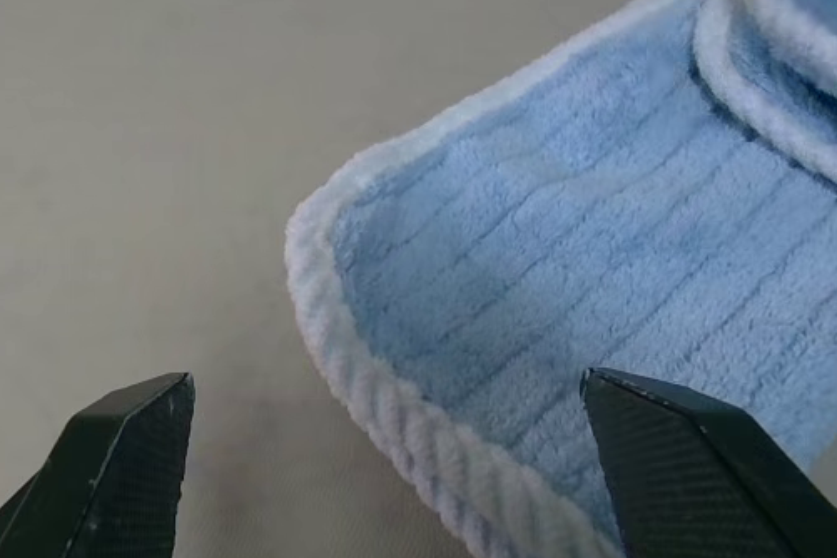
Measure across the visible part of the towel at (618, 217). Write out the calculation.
Physical size: about 10.3 cm
Edges: (499, 82), (823, 449)
Size in pixels = sqrt((823 - 499)^2 + (449 - 82)^2) = 490 px
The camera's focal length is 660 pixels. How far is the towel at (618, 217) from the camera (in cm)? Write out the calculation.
Distance from the camera = focal length * physical size / size in pixels = 660 * 10.3 / 490 = 13.9 cm
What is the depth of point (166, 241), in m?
0.15
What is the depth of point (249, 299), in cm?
14.4
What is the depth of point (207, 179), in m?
0.16
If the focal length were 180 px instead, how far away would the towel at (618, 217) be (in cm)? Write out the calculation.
Distance from the camera = focal length * physical size / size in pixels = 180 * 10.3 / 490 = 3.8 cm
